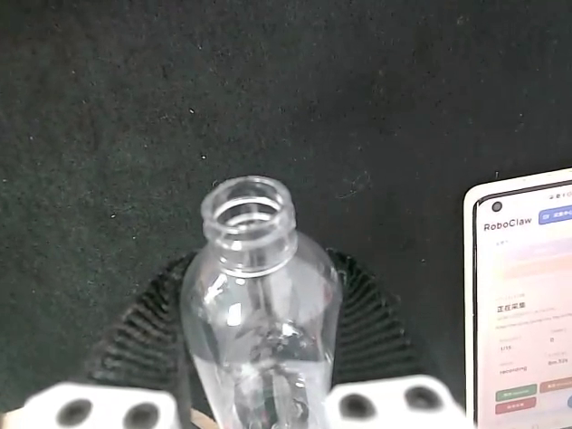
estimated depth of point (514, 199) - 19 cm
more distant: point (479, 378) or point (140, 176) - point (479, 378)
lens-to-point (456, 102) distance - 18 cm
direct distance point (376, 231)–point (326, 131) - 5 cm
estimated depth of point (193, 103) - 17 cm
